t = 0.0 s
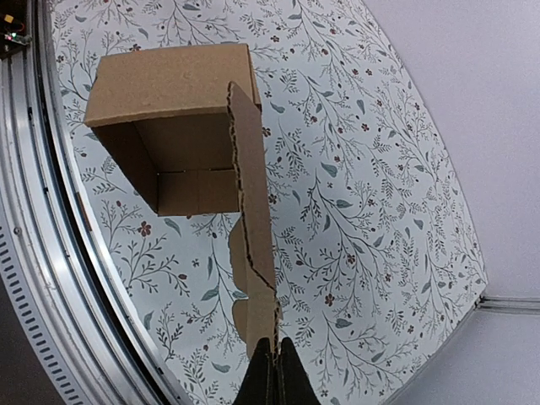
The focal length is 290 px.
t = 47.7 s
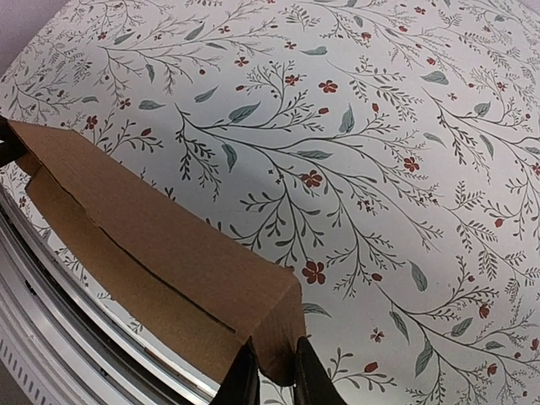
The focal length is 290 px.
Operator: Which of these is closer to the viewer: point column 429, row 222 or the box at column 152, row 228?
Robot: the box at column 152, row 228
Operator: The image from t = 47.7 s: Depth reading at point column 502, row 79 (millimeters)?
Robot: 246 mm
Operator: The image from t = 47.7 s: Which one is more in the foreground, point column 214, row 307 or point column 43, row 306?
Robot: point column 214, row 307
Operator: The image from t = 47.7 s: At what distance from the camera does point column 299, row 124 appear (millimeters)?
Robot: 244 mm
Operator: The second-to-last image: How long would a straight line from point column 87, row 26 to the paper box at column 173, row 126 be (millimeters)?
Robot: 358 mm
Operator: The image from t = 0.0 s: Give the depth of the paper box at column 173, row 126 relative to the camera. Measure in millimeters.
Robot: 219 mm
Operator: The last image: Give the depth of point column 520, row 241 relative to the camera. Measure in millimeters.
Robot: 196 mm
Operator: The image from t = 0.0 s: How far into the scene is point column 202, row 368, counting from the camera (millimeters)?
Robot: 342 mm
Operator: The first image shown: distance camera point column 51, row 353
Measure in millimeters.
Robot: 270 mm
